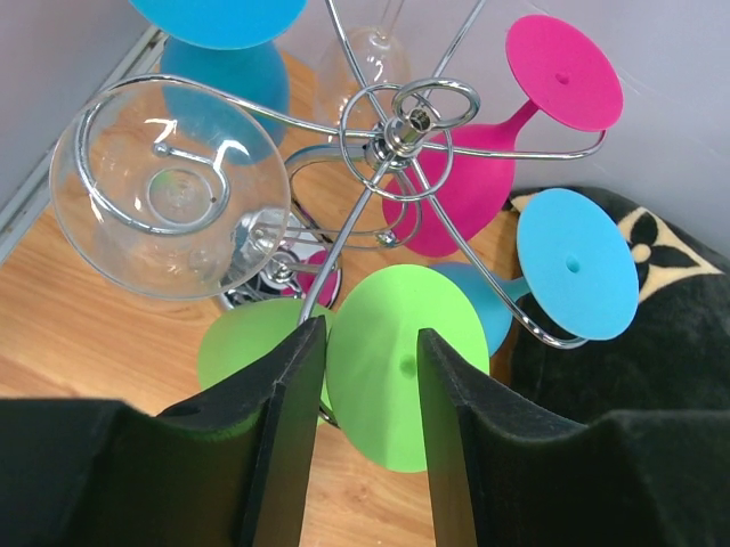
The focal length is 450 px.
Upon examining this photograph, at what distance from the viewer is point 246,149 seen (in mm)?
159

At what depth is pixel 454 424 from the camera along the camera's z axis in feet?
0.254

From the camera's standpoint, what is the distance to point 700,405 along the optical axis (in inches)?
15.95

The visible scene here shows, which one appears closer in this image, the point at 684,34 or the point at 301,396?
the point at 301,396

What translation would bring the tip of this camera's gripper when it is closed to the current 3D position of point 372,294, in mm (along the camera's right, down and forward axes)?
(1, -12, 9)

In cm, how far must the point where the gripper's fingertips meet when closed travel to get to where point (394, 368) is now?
1.7

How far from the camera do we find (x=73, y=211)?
0.134m

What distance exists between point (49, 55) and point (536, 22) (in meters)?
0.411

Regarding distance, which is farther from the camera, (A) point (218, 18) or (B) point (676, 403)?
(B) point (676, 403)

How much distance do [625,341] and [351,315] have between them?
0.393 m

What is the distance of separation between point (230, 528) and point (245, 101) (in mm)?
148

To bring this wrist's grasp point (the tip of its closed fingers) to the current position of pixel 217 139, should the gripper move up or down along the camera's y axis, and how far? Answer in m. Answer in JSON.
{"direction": "up", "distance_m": 0.067}

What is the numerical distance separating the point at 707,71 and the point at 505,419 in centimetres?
45.4

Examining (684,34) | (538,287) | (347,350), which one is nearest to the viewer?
(347,350)

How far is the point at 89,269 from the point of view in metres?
0.430

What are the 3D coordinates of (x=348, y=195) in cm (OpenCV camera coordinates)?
(-2.9, -10.1, 54.9)

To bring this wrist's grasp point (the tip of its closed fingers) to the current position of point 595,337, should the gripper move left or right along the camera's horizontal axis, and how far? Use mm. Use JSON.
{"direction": "right", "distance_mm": 101}

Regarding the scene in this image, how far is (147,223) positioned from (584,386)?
43.3cm

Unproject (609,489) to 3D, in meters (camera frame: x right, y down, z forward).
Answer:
(0.019, 0.017, 0.035)

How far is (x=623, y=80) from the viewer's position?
1.365 ft

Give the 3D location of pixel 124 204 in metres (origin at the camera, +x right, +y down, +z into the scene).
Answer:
(-0.079, -0.023, 0.141)

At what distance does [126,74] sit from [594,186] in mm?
582

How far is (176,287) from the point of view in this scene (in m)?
0.144

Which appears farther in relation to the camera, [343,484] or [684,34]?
[343,484]

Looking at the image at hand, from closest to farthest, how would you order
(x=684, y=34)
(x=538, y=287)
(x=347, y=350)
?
(x=347, y=350)
(x=538, y=287)
(x=684, y=34)

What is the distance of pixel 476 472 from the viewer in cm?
6.4

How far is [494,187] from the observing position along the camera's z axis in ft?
1.009
